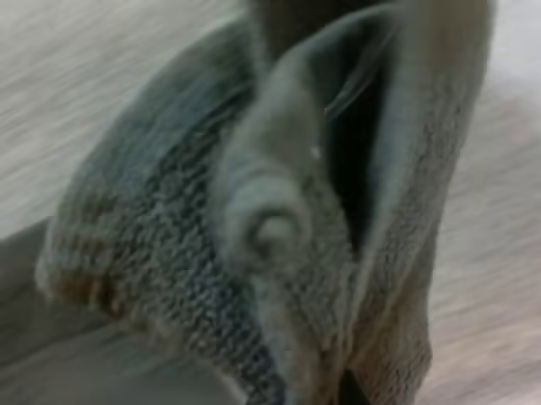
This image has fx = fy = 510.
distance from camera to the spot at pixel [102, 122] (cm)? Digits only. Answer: 18.1
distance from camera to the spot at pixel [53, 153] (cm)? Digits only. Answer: 18.2
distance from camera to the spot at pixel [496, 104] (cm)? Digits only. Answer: 19.9
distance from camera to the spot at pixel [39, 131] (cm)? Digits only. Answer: 18.0
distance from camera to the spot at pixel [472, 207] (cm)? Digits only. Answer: 20.7
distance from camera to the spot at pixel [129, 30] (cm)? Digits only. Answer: 17.6
